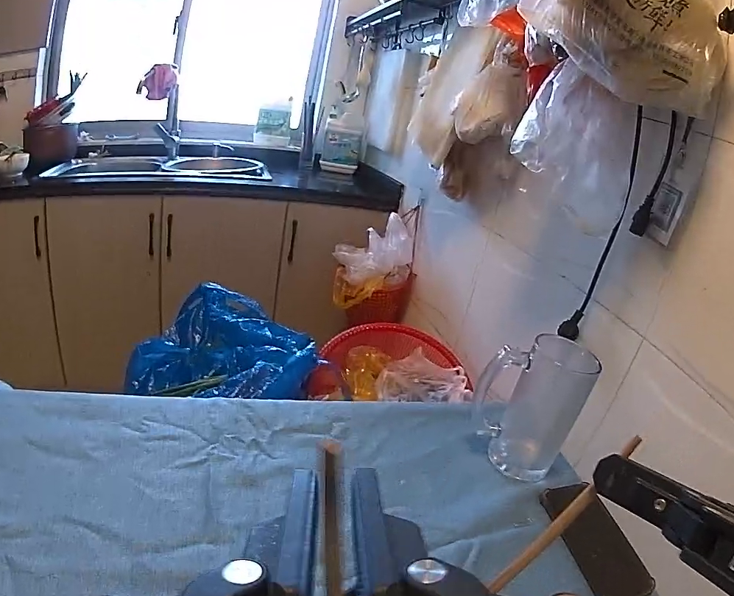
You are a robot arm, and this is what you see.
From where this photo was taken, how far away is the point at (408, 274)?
1.227 meters
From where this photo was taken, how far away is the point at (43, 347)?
1.208 meters
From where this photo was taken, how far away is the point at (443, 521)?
0.380 meters
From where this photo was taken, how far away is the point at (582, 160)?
0.587 meters
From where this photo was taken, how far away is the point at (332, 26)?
1.569 meters
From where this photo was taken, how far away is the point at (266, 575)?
0.068 meters
